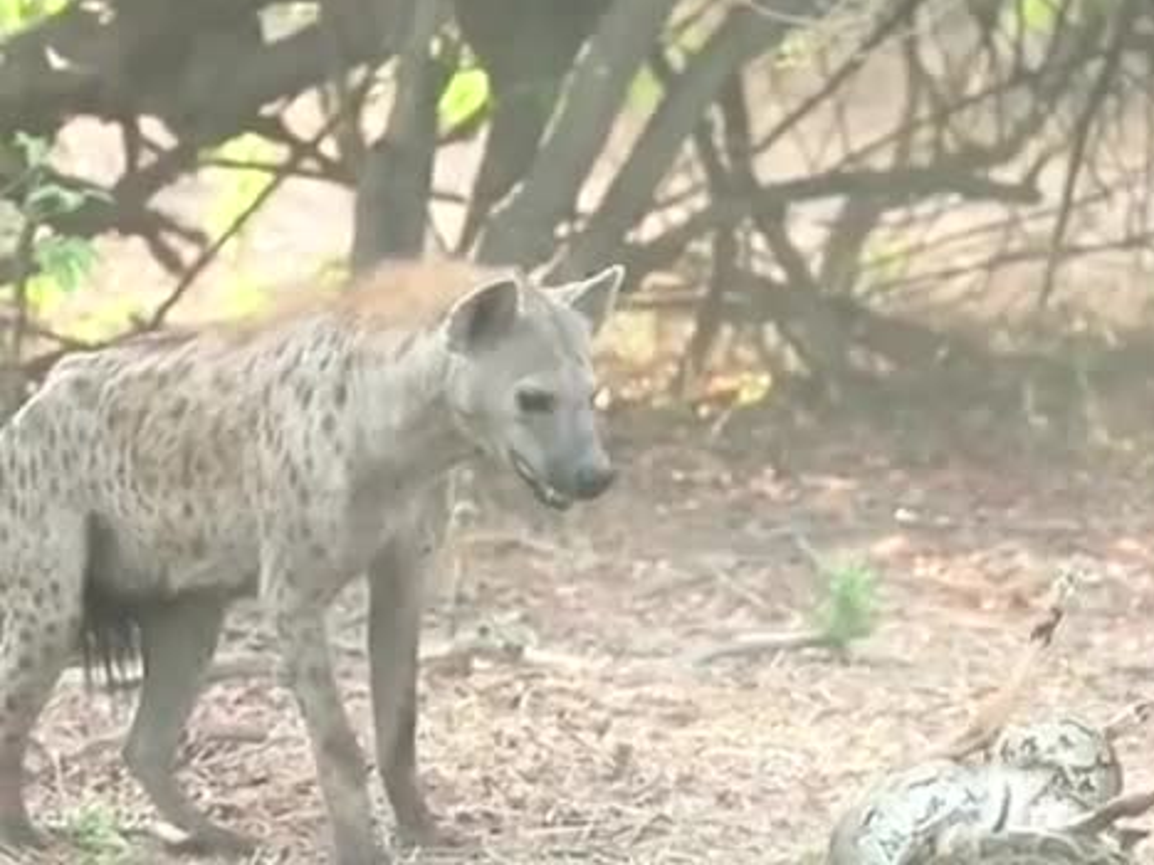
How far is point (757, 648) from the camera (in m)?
15.187
